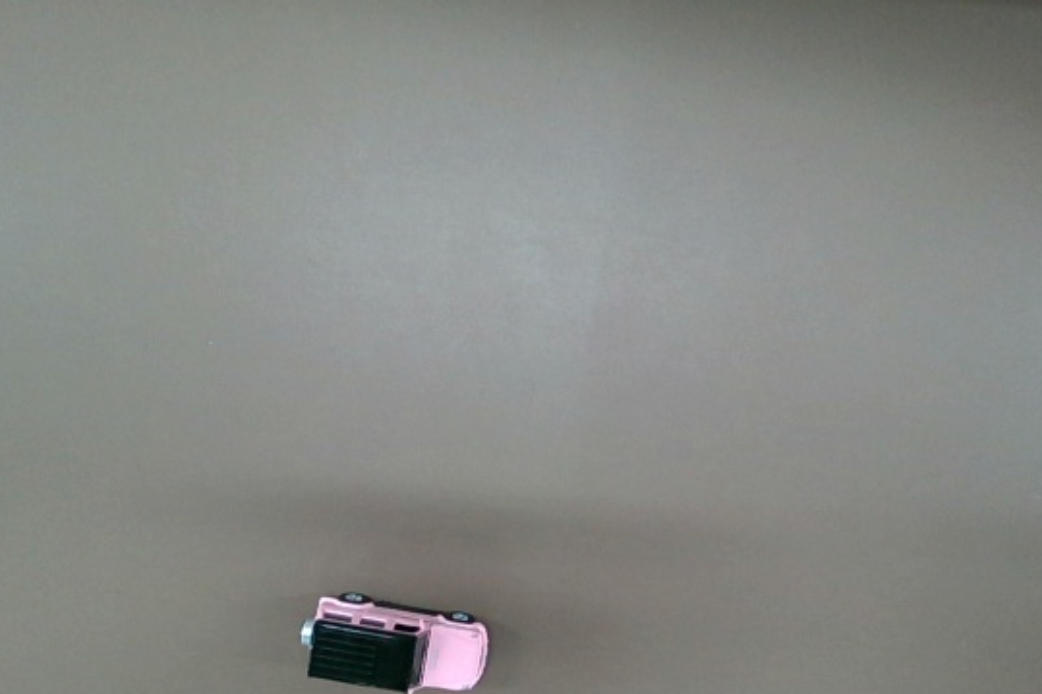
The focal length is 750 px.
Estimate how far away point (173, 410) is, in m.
0.547
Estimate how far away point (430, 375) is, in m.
0.547
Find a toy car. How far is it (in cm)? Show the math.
Location: (372, 642)
Edge pixels: (301, 629), (486, 661)
Apparent size = √((486 - 301)² + (661 - 629)²) = 188 px
True size ≈ 13.3 cm
Depth = focal length · true size / apparent size = 750 · 13.3 / 188 = 53.1 cm
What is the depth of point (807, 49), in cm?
52.3
